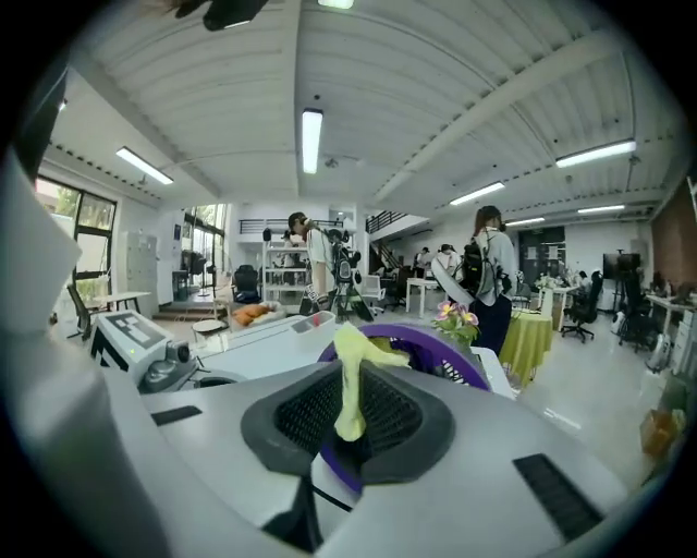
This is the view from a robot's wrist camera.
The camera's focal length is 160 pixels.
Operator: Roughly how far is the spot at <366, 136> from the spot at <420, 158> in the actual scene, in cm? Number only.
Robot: 91.2
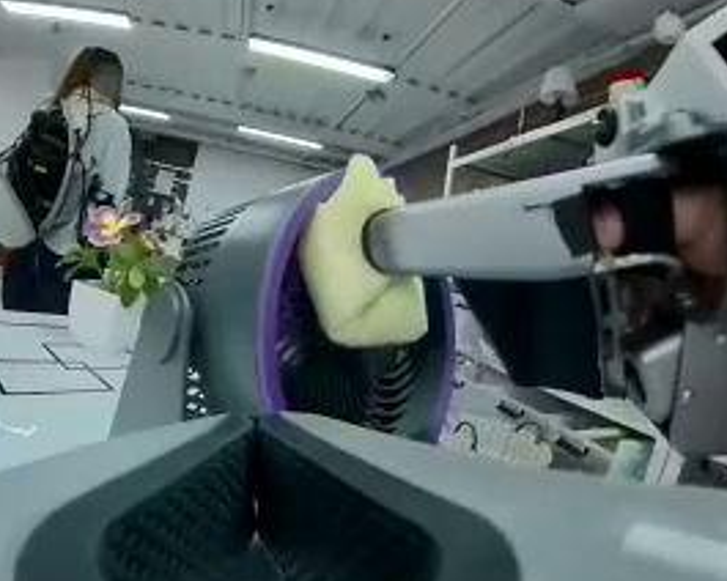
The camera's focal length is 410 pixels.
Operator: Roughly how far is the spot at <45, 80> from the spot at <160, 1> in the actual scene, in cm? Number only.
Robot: 178.0
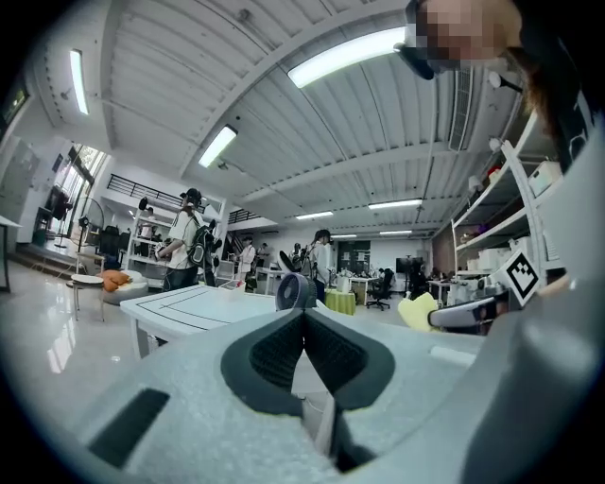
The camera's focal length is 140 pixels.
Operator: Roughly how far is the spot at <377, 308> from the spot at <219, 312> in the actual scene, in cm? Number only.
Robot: 409.1
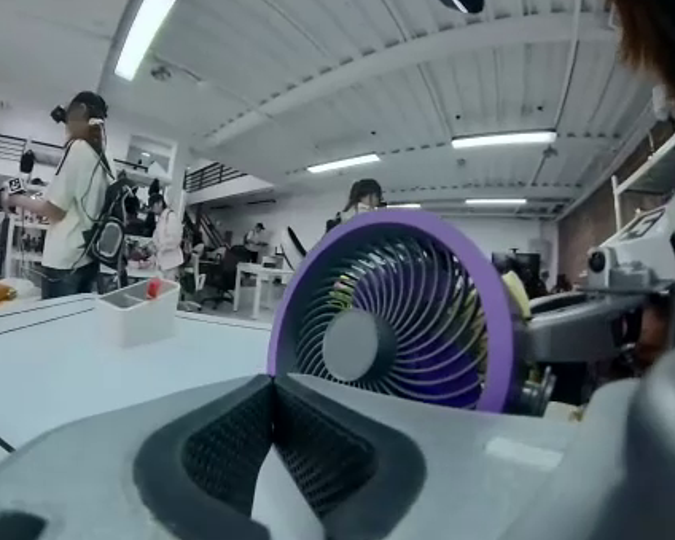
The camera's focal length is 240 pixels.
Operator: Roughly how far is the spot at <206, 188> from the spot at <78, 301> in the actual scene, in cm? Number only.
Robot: 519.7
